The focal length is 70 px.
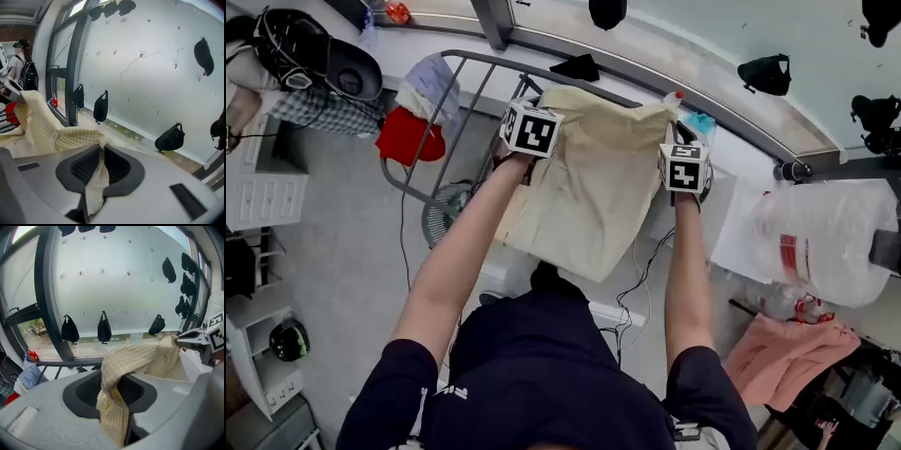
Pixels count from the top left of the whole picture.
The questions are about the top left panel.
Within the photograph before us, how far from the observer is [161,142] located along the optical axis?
0.426 m

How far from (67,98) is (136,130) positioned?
770 mm

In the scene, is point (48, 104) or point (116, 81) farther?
point (48, 104)

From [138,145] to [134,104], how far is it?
14.71 inches

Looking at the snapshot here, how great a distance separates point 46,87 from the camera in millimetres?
967

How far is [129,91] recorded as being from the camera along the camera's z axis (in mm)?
468

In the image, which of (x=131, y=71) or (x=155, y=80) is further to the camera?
(x=131, y=71)

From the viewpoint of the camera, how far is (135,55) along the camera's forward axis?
37.0 centimetres

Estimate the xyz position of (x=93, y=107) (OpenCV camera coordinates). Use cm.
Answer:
(-17.8, -5.0, 65.4)

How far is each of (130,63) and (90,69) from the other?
35.3cm

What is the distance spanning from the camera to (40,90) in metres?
0.893

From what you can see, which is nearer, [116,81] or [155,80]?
[155,80]

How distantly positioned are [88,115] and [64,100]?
56.1cm

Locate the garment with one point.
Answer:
[45, 129]

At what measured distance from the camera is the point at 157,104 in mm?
409

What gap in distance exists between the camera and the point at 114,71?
467 mm

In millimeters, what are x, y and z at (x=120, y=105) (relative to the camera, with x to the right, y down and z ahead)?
(67, -45, 528)

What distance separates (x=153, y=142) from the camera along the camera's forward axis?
485mm
